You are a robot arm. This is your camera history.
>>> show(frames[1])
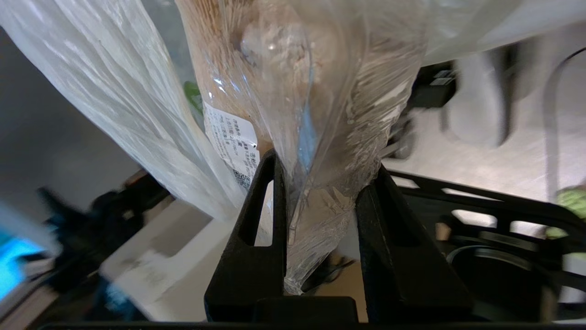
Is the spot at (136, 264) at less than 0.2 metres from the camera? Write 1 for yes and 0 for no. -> 0
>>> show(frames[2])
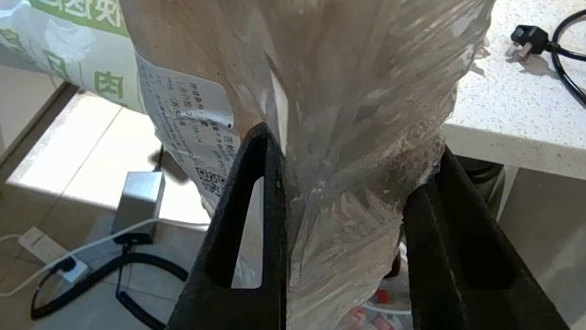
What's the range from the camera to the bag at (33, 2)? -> I'd estimate 0.378 metres.
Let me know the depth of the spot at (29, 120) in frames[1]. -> 0.661 metres from the camera.
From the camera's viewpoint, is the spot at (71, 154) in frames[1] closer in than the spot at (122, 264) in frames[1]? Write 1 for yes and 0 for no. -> 0
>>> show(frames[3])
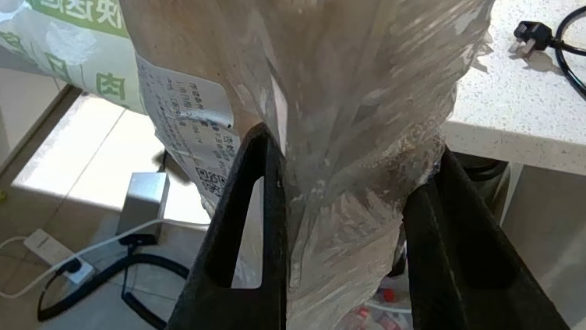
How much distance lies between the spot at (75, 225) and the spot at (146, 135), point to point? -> approx 0.335 metres
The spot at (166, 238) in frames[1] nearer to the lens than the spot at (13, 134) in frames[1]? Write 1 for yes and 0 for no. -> 1
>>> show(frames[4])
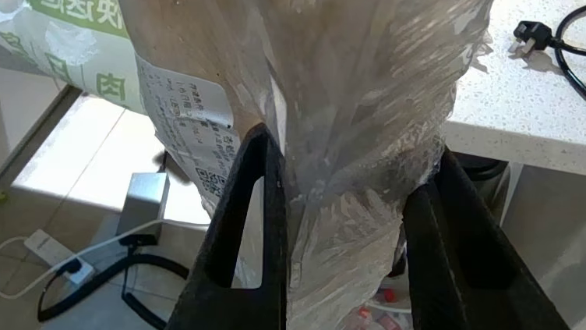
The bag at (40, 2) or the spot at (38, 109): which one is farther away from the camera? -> The farther one is the spot at (38, 109).
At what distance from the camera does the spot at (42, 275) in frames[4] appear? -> Depth: 1.235 metres.
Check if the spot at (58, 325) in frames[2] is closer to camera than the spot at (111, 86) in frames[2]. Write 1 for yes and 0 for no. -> 0
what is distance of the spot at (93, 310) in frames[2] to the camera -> Estimated at 1.177 metres.
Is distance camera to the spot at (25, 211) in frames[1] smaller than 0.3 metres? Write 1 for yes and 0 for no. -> 0
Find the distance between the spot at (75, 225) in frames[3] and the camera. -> Approximately 1.317 metres.
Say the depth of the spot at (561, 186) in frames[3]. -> Roughly 0.807 metres from the viewpoint.
